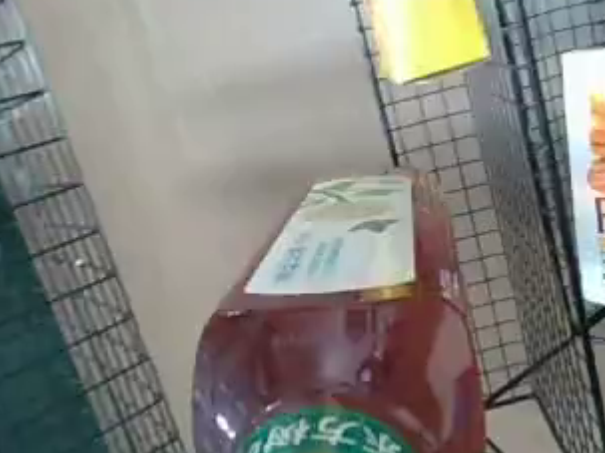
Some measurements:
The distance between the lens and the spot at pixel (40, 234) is 149.3 centimeters.
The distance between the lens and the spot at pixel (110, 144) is 109.0 centimeters.
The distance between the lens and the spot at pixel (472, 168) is 57.3 centimeters.
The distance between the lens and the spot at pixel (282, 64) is 72.1 centimeters.
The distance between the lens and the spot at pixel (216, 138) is 86.0 centimeters.
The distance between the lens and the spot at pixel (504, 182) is 54.8 centimeters.
